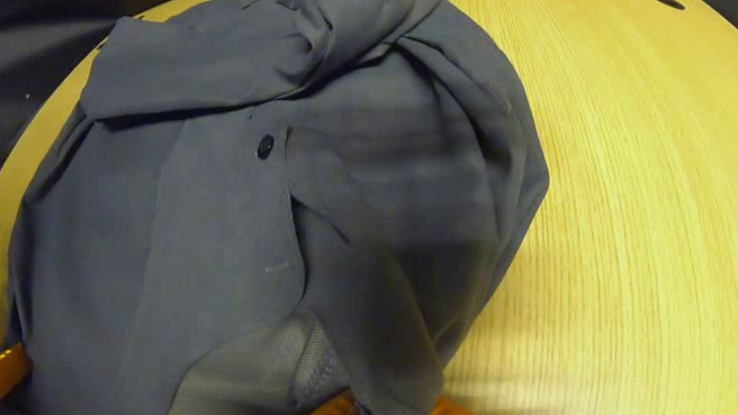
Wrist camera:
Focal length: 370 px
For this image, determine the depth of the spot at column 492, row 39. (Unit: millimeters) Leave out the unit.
212
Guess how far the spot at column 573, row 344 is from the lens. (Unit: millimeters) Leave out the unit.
120
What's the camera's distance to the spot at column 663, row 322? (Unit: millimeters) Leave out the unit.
113
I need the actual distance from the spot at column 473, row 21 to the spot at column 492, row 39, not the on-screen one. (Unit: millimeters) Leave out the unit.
39
